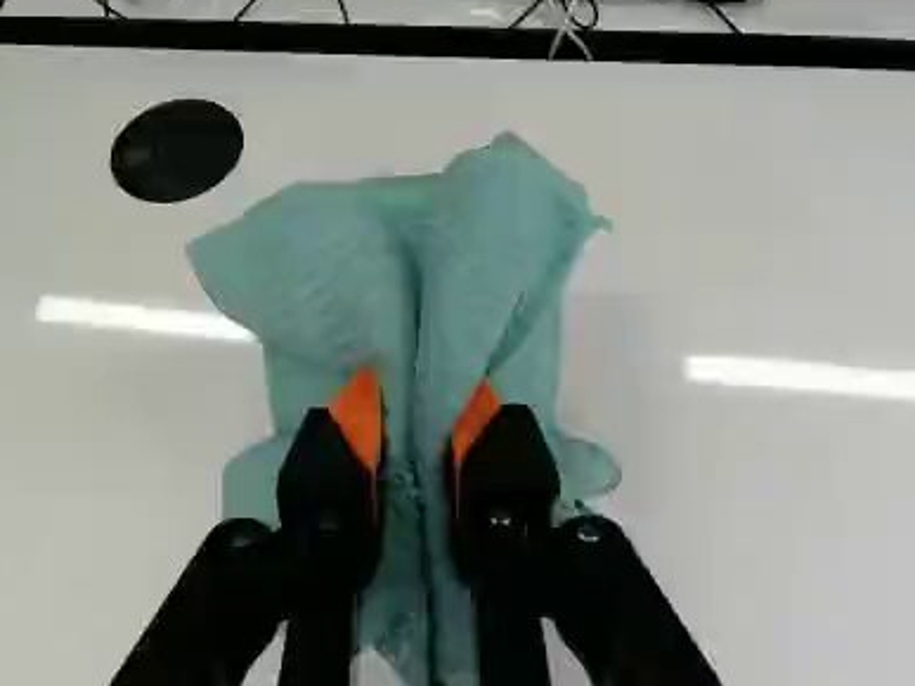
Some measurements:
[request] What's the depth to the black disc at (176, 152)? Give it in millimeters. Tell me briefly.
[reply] Depth: 379 mm.
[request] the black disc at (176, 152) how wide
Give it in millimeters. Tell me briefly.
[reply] About 89 mm.
